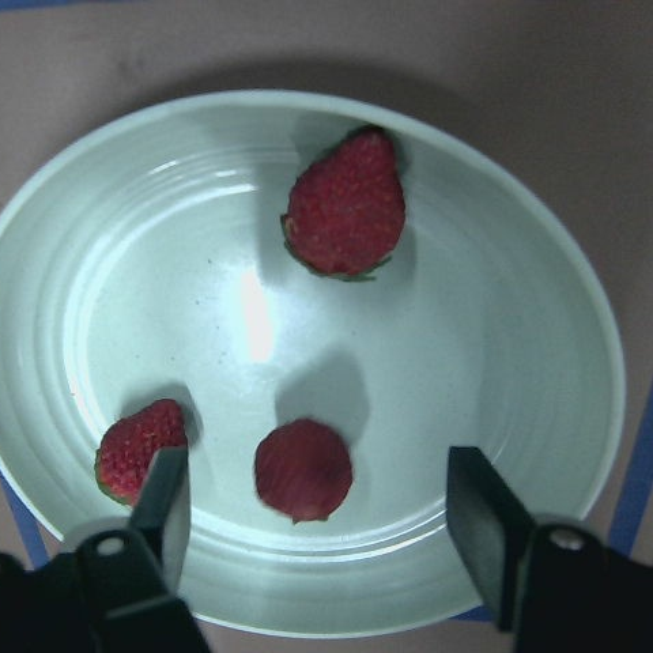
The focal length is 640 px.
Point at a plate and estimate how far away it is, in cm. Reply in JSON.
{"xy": [480, 313], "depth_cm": 18.2}
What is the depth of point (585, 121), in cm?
16.1
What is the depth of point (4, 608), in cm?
9.1
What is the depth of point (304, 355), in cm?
20.2
